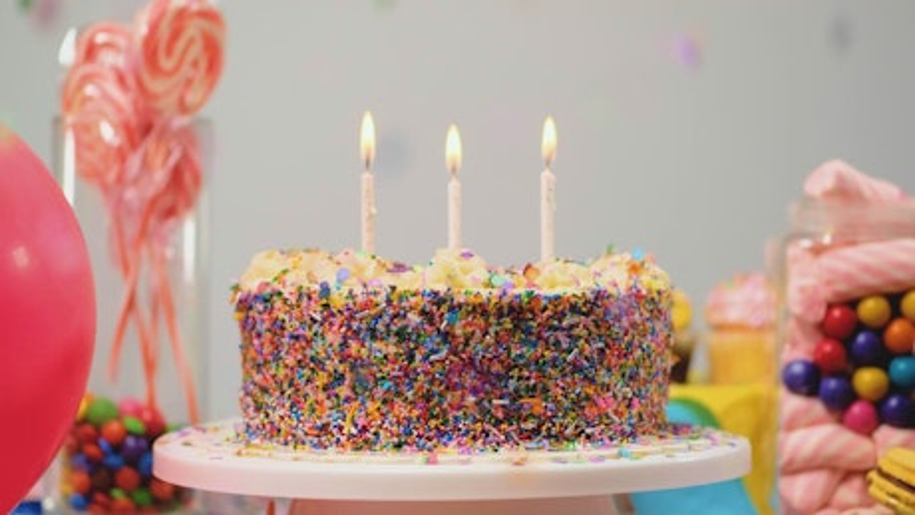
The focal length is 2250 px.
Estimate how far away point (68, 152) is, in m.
1.33
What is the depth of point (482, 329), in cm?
100.8
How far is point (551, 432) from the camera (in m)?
1.02
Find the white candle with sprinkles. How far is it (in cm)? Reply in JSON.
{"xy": [548, 191], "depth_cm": 108.7}
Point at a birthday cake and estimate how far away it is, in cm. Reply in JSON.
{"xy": [450, 352], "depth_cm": 101.0}
